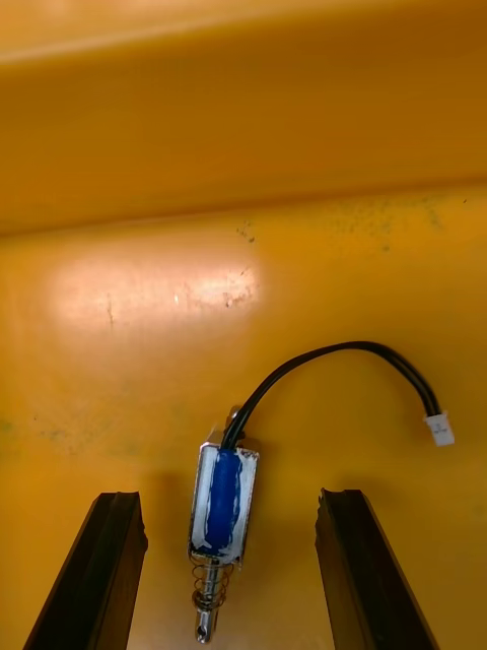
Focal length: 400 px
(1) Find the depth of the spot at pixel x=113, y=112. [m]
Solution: 0.069 m
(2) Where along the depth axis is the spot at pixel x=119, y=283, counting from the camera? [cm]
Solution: 12.2 cm
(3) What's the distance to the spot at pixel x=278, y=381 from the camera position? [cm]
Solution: 11.5 cm
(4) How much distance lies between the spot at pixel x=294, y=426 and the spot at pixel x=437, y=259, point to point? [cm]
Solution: 6.2 cm
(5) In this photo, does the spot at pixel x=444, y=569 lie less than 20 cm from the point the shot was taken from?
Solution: Yes
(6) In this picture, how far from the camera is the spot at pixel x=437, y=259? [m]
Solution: 0.111 m
